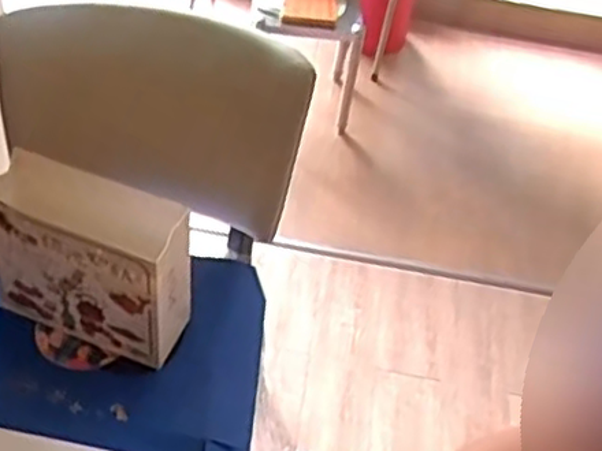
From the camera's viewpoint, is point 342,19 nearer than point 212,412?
No

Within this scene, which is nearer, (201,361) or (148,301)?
(148,301)

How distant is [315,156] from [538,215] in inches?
23.11

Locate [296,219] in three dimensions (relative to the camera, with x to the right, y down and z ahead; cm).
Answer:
(-1.3, -1.6, 212.9)

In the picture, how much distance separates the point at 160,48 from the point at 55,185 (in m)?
0.232

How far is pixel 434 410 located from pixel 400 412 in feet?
0.243

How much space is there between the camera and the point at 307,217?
6.992 feet

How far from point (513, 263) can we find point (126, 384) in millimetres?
1289

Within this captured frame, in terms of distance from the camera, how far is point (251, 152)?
3.833 ft

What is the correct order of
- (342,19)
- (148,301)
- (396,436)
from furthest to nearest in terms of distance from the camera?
(342,19) > (396,436) > (148,301)

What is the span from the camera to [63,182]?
1077 millimetres

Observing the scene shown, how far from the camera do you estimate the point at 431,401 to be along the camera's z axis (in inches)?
67.30

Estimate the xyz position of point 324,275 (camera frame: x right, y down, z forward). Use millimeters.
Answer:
(56, 117, 1935)

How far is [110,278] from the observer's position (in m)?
1.021

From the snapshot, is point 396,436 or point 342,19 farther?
point 342,19

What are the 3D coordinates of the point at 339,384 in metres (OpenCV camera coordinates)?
(0.079, 0.324, 1.682)

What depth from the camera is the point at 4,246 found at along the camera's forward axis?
106.0cm

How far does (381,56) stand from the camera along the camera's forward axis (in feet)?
7.977

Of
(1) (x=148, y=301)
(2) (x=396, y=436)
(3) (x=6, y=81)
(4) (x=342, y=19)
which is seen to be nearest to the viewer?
(1) (x=148, y=301)

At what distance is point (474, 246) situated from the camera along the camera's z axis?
84.07 inches

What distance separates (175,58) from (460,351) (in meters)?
0.947

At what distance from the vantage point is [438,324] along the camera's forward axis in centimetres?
188.4

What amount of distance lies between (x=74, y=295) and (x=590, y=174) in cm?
149.1
